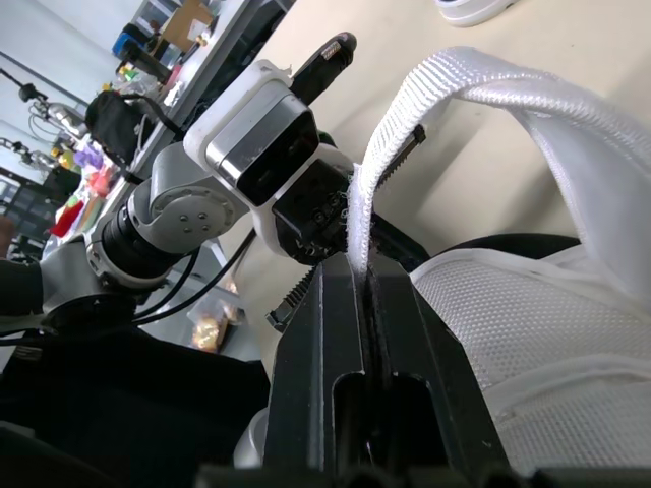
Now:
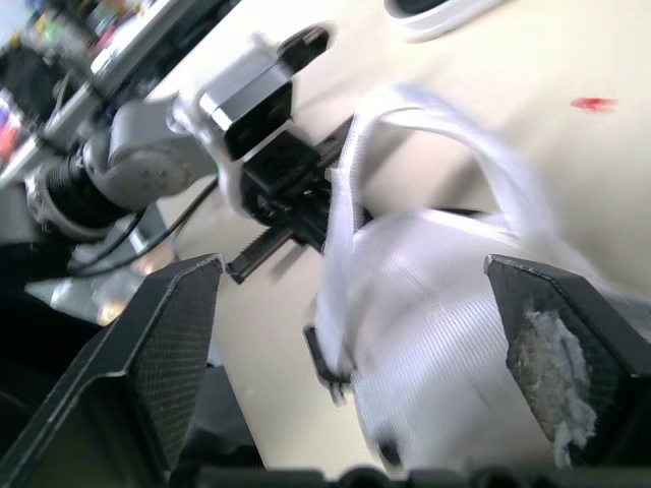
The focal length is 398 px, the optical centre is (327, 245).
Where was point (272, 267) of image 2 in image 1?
hidden
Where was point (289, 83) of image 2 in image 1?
[307, 112]
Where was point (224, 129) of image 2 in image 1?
[235, 180]
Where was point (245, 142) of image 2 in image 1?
[268, 185]
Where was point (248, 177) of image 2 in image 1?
[280, 218]
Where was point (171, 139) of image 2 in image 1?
[206, 180]
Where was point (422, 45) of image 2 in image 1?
[479, 27]
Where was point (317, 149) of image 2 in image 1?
hidden
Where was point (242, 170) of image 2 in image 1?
[273, 211]
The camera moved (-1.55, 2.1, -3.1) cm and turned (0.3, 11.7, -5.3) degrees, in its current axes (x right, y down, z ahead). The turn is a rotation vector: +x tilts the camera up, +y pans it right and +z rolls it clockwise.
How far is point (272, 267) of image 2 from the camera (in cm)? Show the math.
Same point in image 1: hidden, so can't triangulate
Depth by eye ≈ 26.9 cm
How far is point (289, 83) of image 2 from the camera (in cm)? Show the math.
Same point in image 1: (307, 112)
Lens distortion: small
Without the rotation = (307, 112) rotated by (-0.3, -11.7, 5.3) degrees = (237, 105)
Disparity in x = 237 − 289 = -52 px
Pixels from centre = 237 − 327 = -90 px
Depth = (focal length × move right − pixels from centre × move ahead) / disparity = (398 × (-1.55) − (-90) × (-3.1)) / (-52) = (-616.9 − 279) / (-52) = -895.9 / (-52) = 17.2 cm
